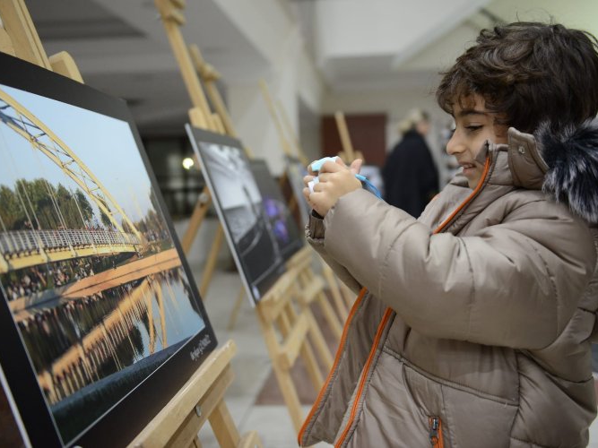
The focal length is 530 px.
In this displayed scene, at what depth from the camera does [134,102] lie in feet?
11.8

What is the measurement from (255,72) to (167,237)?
13.1 ft

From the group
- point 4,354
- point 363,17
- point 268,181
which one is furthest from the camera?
point 363,17

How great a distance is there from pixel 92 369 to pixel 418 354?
0.47 metres

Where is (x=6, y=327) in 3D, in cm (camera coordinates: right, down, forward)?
(-31, 11, 57)

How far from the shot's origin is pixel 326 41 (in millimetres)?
6520

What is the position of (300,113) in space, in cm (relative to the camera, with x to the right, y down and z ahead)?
(3, -167, 796)

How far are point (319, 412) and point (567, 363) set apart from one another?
43cm

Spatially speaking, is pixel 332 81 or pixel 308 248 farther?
pixel 332 81

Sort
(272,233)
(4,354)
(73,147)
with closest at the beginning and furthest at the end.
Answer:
(4,354) < (73,147) < (272,233)

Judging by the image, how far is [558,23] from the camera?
854mm

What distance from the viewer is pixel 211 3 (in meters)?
3.02

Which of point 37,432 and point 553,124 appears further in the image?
point 553,124

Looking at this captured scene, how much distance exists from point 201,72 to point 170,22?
63cm

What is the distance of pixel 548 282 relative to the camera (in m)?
0.72

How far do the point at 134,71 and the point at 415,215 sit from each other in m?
2.33

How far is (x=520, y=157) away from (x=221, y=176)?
104 cm

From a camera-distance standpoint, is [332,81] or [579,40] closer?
[579,40]

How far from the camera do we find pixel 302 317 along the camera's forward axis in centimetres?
197

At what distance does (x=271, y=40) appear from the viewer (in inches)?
182

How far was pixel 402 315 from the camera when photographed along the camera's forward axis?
2.44 ft

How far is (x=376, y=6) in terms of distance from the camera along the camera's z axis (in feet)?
20.4

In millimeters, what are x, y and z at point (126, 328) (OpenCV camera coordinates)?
(-257, 156, 791)
